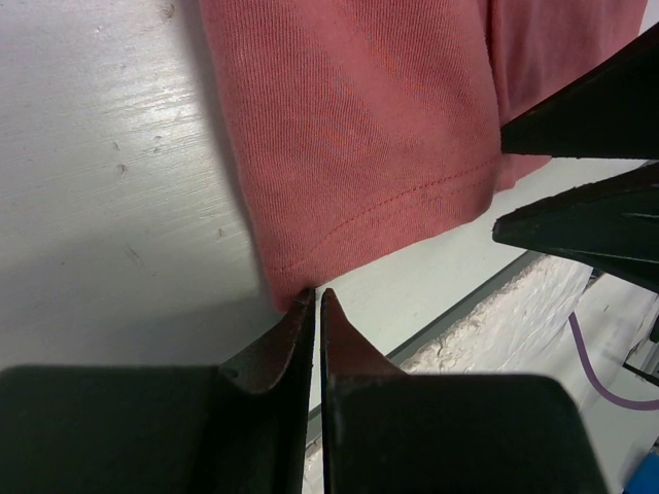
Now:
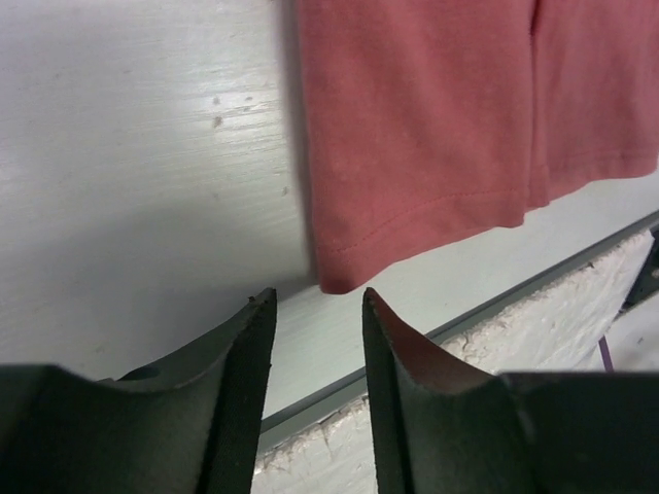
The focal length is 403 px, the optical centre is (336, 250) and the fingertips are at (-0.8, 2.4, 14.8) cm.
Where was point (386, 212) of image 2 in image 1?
[337, 218]
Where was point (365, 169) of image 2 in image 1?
[302, 176]
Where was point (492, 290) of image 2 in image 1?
[463, 290]
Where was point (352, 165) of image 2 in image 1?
[285, 173]
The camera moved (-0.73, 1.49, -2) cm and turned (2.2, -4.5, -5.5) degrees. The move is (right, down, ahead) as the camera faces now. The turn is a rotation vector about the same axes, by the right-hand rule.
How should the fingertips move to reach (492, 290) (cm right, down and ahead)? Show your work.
Same point in image 1: (463, 290)
Lens distortion: small
Corrected for the turn = (463, 290) rotated by (-2.2, 4.5, 5.5) degrees = (494, 321)
Disparity in y = 321 - 290 = 31 px
Pixels from centre = 321 - 250 = 71 px
Depth = (focal length × move down - pixels from centre × move ahead) / disparity = (403 × 1.49 - 71 × (-2)) / 31 = (600.47 - (-142)) / 31 = 742.47 / 31 = 24.0 cm
Right of the camera = (x - centre x) × depth / focal length = (492 - 336) × 24.0 / 403 = 9.3 cm
Down from the camera = (y - centre y) × depth / focal length = (290 - 250) × 24.0 / 403 = 2.4 cm
Offset = (right, down, depth) - fingertips = (9.3, 2.4, 24.0) - (-0.8, 2.4, 14.8) = (10.1, 0.0, 9.2) cm
Between the fingers? no
